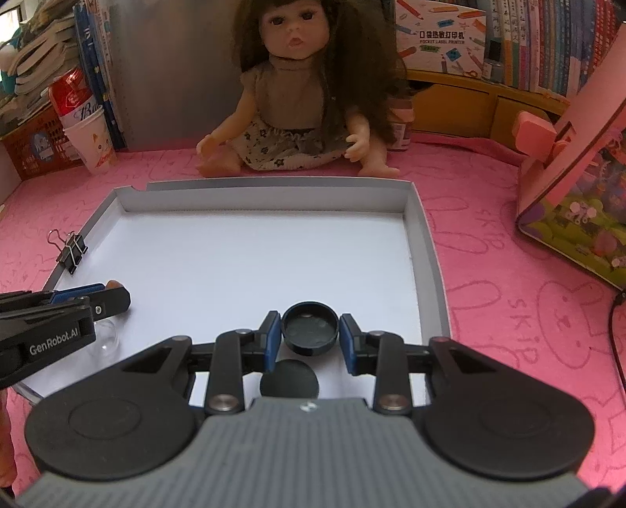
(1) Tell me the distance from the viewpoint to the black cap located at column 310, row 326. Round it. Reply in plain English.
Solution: The black cap located at column 310, row 326 is at a depth of 16 cm.
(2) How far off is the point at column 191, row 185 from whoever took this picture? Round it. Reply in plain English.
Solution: Seen from the camera, the point at column 191, row 185 lies at a depth of 25 cm.
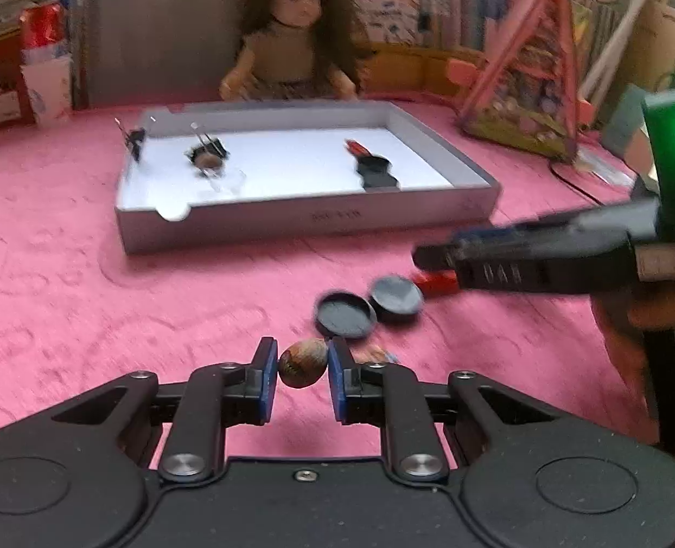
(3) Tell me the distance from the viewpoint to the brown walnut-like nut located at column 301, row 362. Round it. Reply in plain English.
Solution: The brown walnut-like nut located at column 301, row 362 is at a depth of 15 cm.
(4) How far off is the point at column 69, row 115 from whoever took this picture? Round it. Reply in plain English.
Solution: Seen from the camera, the point at column 69, row 115 lies at a depth of 44 cm.
